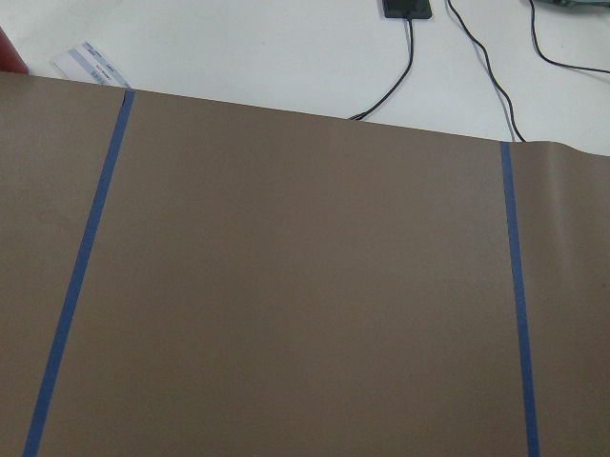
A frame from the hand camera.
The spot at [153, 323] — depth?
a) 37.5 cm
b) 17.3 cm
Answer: a
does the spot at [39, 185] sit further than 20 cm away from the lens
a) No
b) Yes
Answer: b
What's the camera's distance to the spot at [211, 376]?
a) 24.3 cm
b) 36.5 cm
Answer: b
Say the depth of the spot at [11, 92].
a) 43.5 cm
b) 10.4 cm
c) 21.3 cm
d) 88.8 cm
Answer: a
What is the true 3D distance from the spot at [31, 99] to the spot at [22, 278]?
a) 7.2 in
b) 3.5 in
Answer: a
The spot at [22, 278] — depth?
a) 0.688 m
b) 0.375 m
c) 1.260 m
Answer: b
